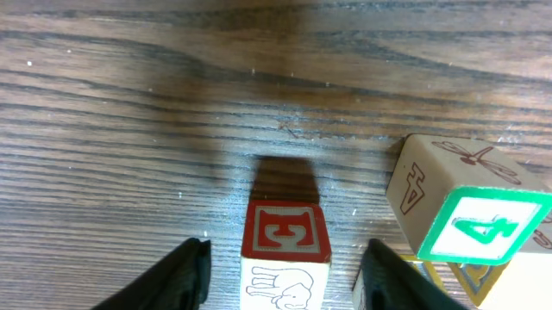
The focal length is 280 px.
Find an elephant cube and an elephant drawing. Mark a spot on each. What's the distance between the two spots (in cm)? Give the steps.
Elephant cube: at (286, 251), depth ≈ 9.3 cm
Elephant drawing: at (280, 284), depth ≈ 9.4 cm
Offset in the image plane ≈ 1.2 cm
Depth offset = 9.4 - 9.3 = 0.1 cm
Straight-line distance = sqrt(offset in the image plane^2 + depth offset^2) = sqrt(1.2^2 + 0.1^2) = 1.2 cm
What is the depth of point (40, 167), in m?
0.107
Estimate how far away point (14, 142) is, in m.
0.102
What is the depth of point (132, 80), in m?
0.091
